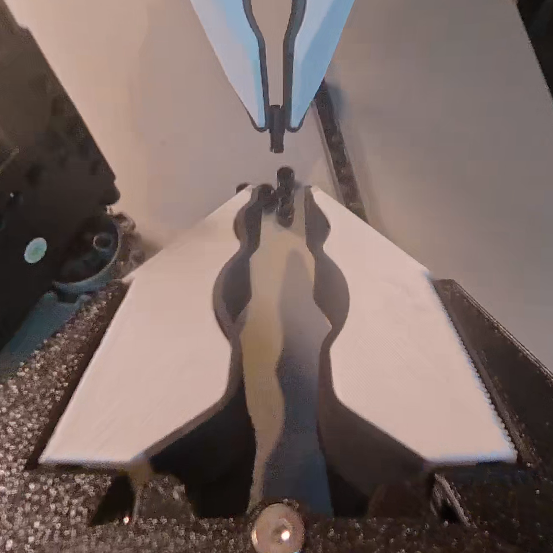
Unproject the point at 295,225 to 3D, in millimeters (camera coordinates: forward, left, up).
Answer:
(186, -8, 22)

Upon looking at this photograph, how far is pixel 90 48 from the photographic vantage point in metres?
0.214

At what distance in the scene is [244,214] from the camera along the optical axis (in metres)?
0.122

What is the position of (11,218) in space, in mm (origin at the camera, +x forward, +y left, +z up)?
(116, 65, 15)

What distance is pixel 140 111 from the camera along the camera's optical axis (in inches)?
7.99

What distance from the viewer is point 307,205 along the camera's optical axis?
0.440 feet

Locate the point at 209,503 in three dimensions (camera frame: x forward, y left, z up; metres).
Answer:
(0.154, 0.021, -0.070)

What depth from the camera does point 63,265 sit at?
165 mm

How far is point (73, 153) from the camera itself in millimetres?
126

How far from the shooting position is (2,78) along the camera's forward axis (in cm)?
9.7

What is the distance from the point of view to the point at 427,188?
0.625 ft

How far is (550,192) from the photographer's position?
0.621 feet
